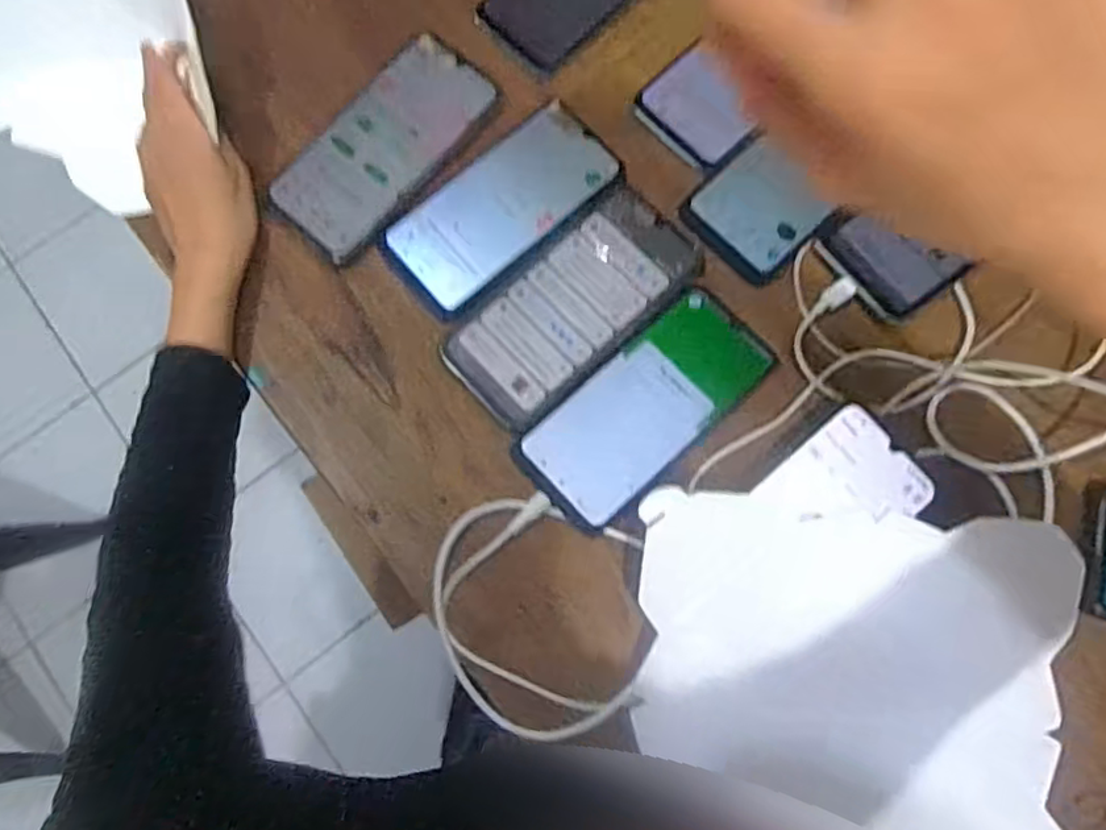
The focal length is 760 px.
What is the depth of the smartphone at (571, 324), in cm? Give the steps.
Edges: (472, 393), (666, 221)
Actual size parallel to the image plane: about 16.7 cm
Size in the image = sqrt((666 - 472)^2 + (393 - 221)^2) = 259 px
Depth = focal length * actual size / size in the image = 760 * 16.7 / 259 = 49.0 cm
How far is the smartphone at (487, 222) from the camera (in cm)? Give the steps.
Edges: (408, 279), (587, 131)
Actual size parallel to the image plane: about 15.6 cm
Size in the image = sqrt((587 - 408)^2 + (279 - 131)^2) = 232 px
Depth = focal length * actual size / size in the image = 760 * 15.6 / 232 = 51.1 cm
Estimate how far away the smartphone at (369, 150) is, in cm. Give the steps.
Edges: (470, 63), (303, 233)
Actual size parallel to the image plane: about 16.4 cm
Size in the image = sqrt((470 - 303)^2 + (233 - 63)^2) = 238 px
Depth = focal length * actual size / size in the image = 760 * 16.4 / 238 = 52.4 cm
